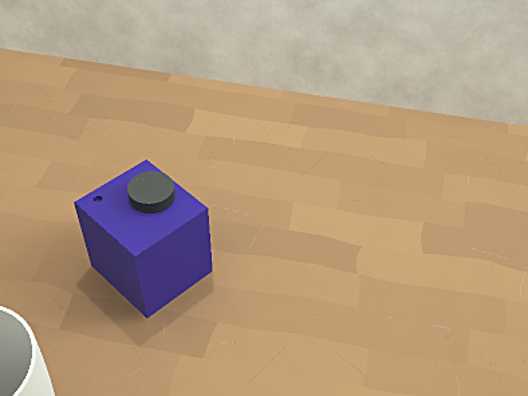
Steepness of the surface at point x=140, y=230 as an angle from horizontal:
0 degrees
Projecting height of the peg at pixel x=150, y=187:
1.0 centimetres
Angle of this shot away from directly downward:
45 degrees
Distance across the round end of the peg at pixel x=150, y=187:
3.3 centimetres
